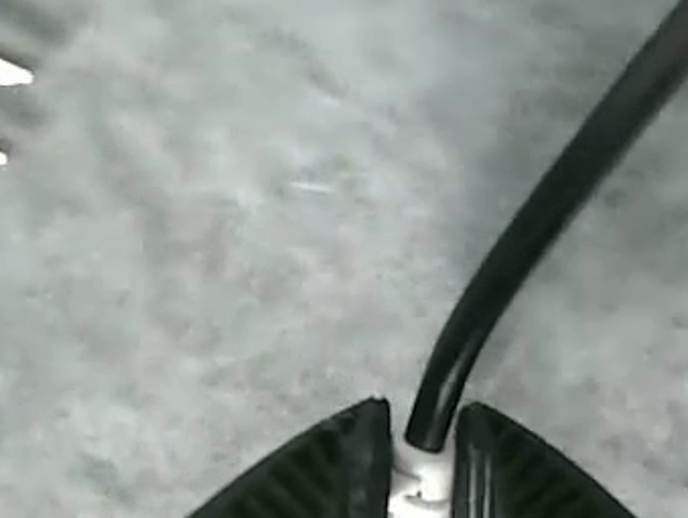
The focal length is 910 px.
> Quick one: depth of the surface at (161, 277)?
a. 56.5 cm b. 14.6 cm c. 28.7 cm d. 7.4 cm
b.
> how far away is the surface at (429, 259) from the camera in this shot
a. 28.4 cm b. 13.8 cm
b.
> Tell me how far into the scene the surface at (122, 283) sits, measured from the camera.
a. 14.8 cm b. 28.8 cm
a.
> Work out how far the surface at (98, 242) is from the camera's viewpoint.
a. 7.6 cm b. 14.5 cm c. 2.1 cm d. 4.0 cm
b.
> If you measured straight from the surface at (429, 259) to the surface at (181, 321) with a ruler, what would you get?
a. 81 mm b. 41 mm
b.
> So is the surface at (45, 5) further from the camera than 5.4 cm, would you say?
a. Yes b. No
a.
